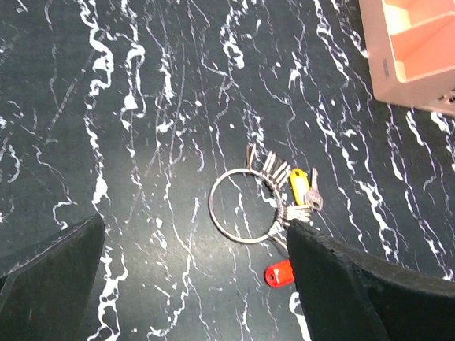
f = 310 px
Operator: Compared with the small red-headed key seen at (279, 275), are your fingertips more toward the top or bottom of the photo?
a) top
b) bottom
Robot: a
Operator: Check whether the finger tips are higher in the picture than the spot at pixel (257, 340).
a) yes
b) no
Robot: a
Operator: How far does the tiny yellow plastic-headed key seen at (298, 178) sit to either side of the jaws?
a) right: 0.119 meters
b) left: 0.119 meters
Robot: a
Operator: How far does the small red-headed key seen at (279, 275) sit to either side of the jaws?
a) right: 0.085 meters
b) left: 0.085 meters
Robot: a
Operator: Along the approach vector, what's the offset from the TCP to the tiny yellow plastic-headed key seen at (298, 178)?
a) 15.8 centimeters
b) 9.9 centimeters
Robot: a
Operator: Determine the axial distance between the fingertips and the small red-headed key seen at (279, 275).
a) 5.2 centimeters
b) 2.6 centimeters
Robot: a
